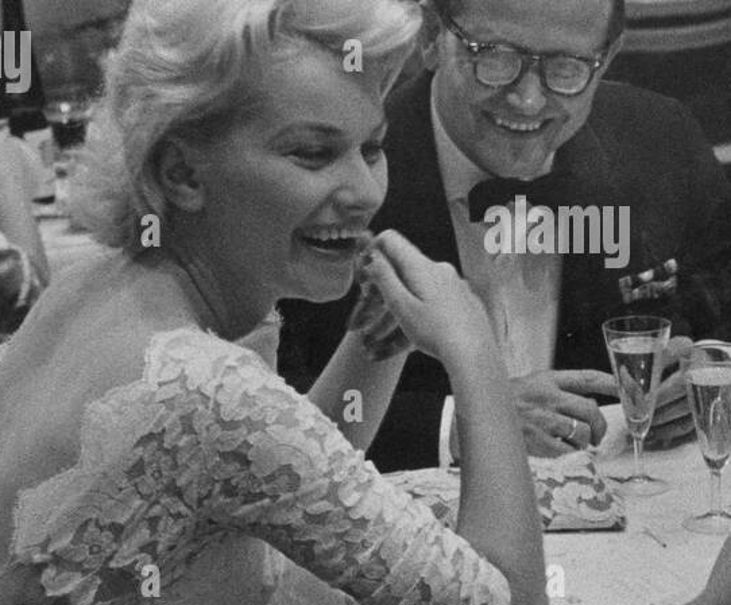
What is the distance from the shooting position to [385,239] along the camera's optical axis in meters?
1.96

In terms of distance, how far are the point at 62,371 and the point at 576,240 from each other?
75 centimetres

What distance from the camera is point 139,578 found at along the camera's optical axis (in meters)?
1.79

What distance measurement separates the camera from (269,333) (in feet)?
6.81

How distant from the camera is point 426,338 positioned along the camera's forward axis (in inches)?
74.9

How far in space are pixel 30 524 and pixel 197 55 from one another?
1.59 ft

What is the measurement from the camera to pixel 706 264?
217 cm

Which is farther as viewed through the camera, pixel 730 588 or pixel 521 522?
pixel 521 522

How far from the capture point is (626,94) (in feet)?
7.21

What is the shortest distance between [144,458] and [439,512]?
0.37 m

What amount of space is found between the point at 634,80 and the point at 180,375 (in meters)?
0.78

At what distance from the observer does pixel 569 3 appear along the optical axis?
2154 mm

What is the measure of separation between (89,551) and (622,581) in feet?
1.78

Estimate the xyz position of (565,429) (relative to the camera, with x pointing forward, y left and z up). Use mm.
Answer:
(2106, -237, -151)

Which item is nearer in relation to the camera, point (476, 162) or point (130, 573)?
point (130, 573)

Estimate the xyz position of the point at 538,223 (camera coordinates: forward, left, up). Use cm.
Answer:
(225, -22, 10)

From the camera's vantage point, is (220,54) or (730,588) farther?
(220,54)

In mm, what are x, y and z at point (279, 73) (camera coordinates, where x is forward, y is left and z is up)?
(1790, 84, 228)

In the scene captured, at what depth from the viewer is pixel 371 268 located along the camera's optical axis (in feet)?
6.37

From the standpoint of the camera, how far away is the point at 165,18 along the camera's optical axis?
178 centimetres

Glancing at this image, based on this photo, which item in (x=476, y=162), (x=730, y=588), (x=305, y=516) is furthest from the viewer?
(x=476, y=162)

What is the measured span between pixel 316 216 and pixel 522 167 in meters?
0.46

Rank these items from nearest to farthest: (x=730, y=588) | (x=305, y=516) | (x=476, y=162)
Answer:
(x=730, y=588) → (x=305, y=516) → (x=476, y=162)
